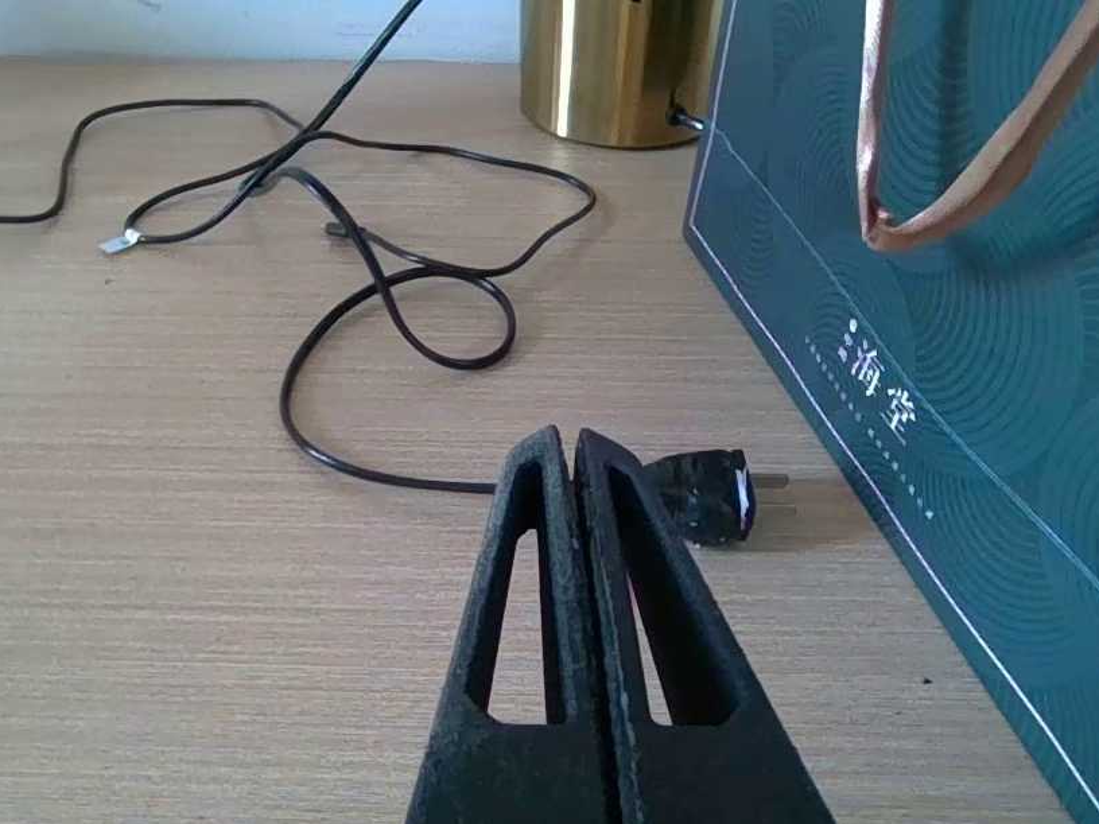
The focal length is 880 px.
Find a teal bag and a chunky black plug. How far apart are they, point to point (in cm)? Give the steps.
Teal bag: pixel (1045, 337), depth ≈ 20.5 cm
Chunky black plug: pixel (709, 497), depth ≈ 28.0 cm
Offset in the image plane ≈ 7.3 cm
Depth offset = 28.0 − 20.5 = 7.5 cm
Straight-line distance = √(offset in the image plane² + depth offset²) = √(7.3² + 7.5²) = 10.5 cm
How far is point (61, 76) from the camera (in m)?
0.532
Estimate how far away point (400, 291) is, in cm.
38.2
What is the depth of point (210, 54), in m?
0.550
